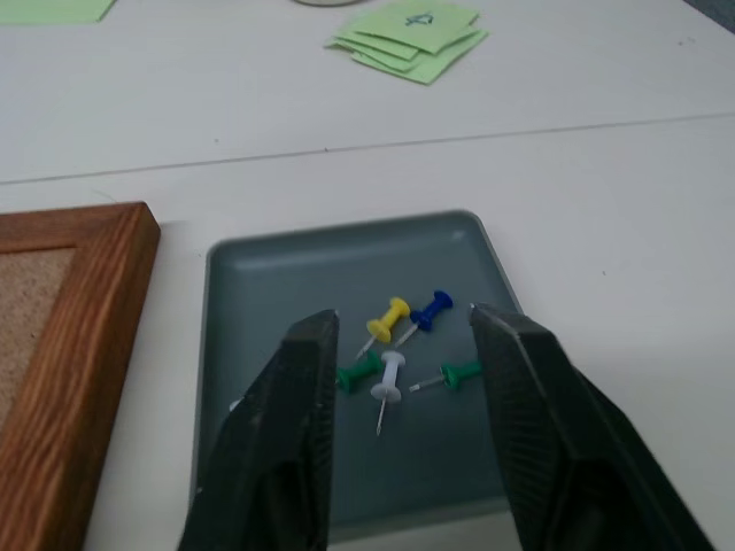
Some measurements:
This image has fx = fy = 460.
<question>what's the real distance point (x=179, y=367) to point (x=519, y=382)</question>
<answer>Approx. 0.126 m</answer>
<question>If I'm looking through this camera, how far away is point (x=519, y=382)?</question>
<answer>Approx. 0.071 m</answer>
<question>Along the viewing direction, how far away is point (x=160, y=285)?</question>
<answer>Approx. 0.180 m</answer>
